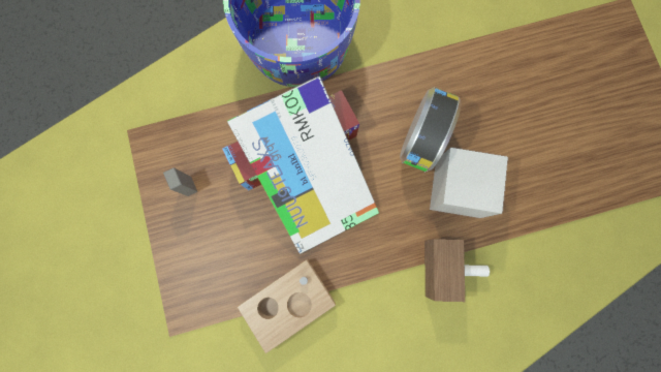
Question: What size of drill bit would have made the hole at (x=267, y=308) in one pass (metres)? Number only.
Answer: 0.022

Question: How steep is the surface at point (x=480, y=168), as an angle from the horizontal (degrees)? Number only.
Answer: 0

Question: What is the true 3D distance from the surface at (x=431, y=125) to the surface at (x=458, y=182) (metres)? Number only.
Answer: 0.065

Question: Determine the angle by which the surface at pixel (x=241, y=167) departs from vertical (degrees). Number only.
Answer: 90

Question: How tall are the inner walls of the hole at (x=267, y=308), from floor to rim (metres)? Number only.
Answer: 0.020

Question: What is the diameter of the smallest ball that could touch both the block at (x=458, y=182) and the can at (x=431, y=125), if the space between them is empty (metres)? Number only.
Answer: 0.007

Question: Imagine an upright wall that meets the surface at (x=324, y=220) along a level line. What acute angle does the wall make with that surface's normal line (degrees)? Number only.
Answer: 29

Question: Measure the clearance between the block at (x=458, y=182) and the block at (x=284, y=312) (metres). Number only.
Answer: 0.146

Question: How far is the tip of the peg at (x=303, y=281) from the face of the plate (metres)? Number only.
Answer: 0.010

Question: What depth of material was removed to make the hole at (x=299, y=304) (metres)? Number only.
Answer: 0.009

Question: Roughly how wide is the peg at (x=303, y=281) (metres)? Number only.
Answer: 0.008

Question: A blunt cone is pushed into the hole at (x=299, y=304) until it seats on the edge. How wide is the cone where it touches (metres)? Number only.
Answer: 0.026

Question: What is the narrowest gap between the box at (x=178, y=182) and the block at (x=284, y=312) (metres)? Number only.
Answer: 0.134

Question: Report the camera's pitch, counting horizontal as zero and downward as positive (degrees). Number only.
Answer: 81

